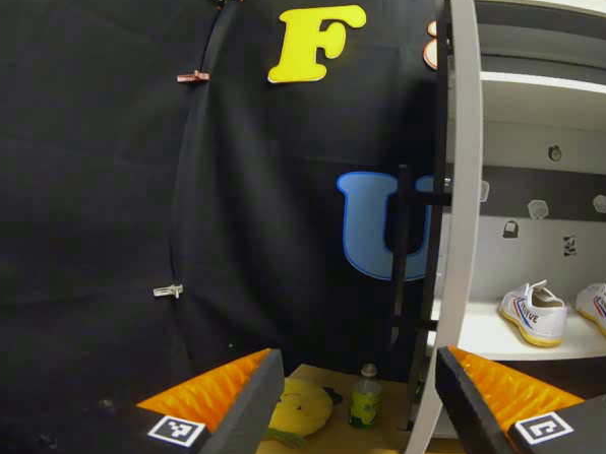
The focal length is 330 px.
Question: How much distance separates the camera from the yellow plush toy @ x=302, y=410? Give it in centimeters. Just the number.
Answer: 53.8

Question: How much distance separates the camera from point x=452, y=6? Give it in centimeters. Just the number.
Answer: 14.9

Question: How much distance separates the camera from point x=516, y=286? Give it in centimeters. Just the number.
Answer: 59.3

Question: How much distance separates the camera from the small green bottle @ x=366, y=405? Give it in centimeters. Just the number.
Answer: 57.3

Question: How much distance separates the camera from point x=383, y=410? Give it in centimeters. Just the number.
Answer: 62.1

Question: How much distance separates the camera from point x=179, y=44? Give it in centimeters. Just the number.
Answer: 81.3

